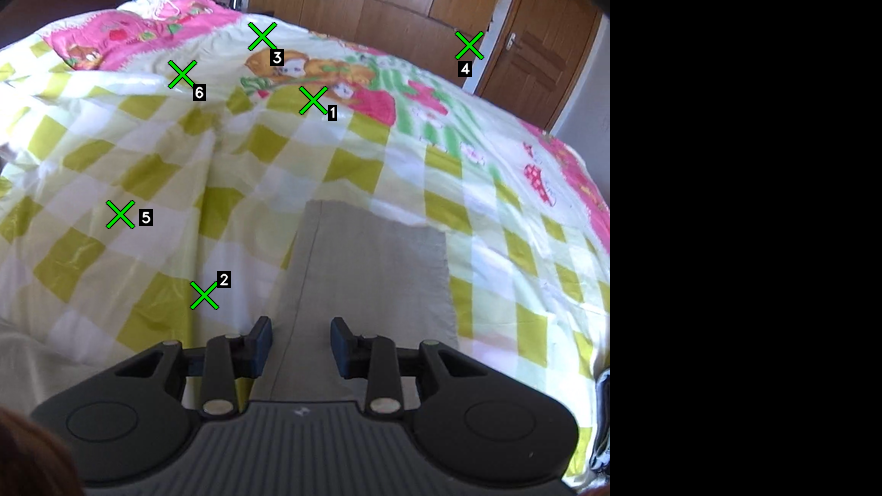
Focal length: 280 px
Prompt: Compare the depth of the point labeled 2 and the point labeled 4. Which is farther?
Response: point labeled 4

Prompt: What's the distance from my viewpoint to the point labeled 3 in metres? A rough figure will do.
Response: 0.66

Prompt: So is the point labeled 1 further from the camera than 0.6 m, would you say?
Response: no

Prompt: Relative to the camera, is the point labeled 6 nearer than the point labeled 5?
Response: no

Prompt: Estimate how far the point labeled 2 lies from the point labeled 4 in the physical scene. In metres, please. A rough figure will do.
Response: 2.24

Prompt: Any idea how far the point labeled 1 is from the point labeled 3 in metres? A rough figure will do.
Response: 0.56

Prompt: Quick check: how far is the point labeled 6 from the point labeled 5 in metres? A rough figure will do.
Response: 0.37

